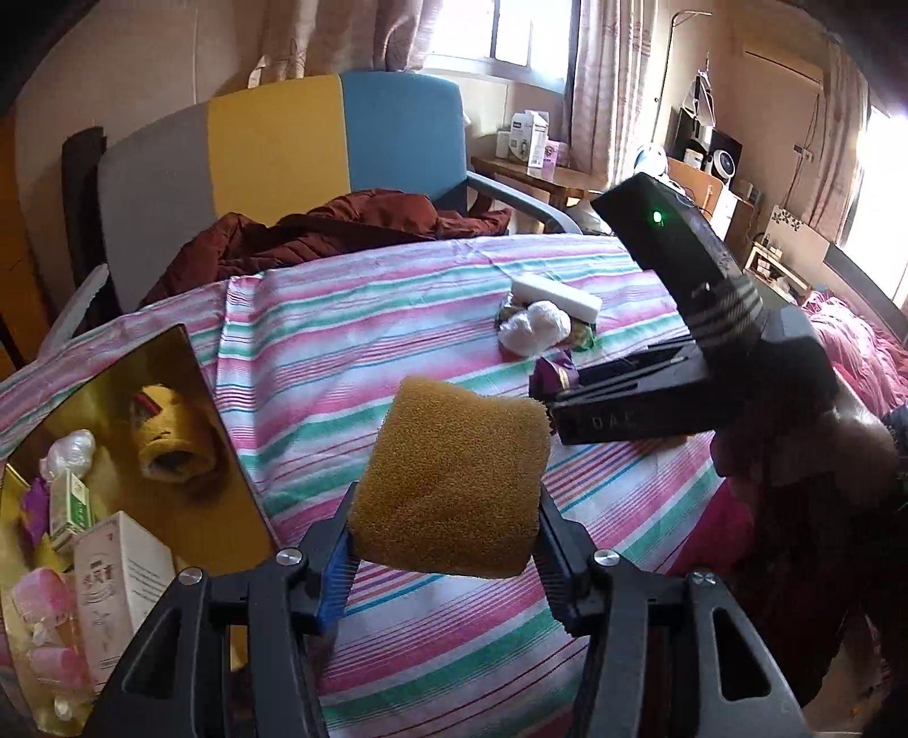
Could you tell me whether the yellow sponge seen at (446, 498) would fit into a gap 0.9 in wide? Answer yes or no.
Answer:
No
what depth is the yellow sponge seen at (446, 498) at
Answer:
About 3.7 in
